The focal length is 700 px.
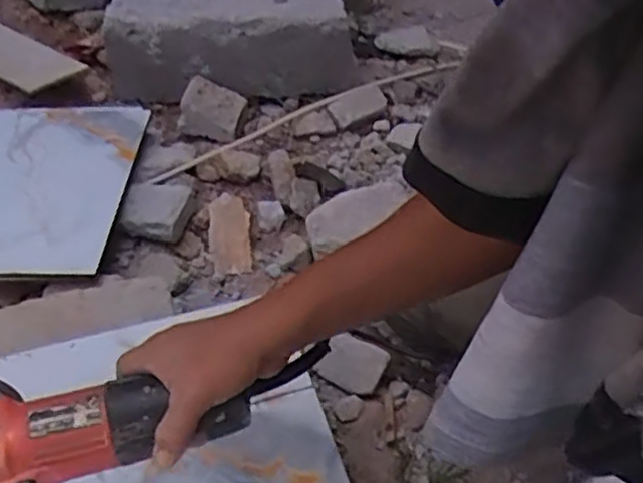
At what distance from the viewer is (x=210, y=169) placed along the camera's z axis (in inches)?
45.05

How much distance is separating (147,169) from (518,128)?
0.905 metres

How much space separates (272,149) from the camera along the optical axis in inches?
47.21

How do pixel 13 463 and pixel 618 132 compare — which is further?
pixel 13 463

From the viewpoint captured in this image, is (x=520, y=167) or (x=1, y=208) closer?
(x=520, y=167)

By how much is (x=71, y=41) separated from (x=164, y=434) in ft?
4.081

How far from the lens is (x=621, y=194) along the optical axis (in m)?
0.232

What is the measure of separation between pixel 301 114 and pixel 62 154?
408 mm

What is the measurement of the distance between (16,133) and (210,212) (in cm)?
36.4

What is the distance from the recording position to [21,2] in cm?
168.8

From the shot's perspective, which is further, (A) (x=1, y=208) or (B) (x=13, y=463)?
(A) (x=1, y=208)

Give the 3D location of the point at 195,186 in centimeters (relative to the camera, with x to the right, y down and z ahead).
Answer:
(-20.2, -8.8, 112.7)

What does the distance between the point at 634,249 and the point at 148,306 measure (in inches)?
25.02

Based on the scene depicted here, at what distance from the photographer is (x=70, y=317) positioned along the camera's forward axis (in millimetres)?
800

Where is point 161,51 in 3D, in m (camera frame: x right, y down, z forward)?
(-0.284, -0.337, 1.247)

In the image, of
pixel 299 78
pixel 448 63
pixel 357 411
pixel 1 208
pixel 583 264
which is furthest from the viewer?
pixel 448 63

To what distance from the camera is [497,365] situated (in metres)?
0.278

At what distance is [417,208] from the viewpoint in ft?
1.665

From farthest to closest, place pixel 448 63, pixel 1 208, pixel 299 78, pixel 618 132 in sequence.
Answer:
1. pixel 448 63
2. pixel 299 78
3. pixel 1 208
4. pixel 618 132

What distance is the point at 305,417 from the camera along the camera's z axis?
67.6 centimetres

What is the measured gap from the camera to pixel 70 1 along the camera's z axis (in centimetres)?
155.9

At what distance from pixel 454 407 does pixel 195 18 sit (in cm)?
109.3

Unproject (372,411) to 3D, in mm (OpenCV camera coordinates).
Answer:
(59, 197, 815)
